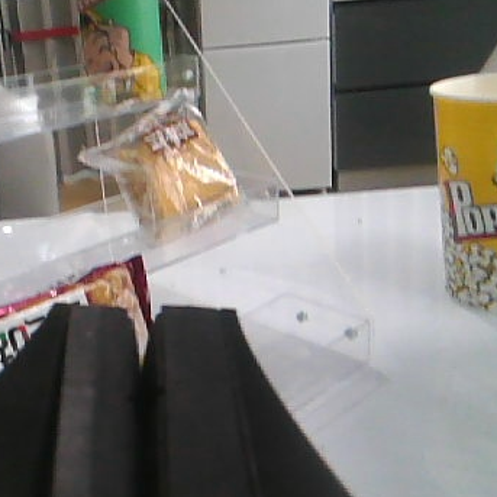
If the snack packet at column 170, row 170 slid into the yellow popcorn cup at column 493, row 252, which way would the yellow popcorn cup at column 493, row 252 get knocked from the camera's view, right or left?
Options: left | right
Answer: right
If you tore the picture into two strips with a vertical tear separating the snack packet at column 170, row 170 from the yellow popcorn cup at column 493, row 252, which strip would the snack packet at column 170, row 170 be on, the left or right strip?
Options: left | right
Answer: left
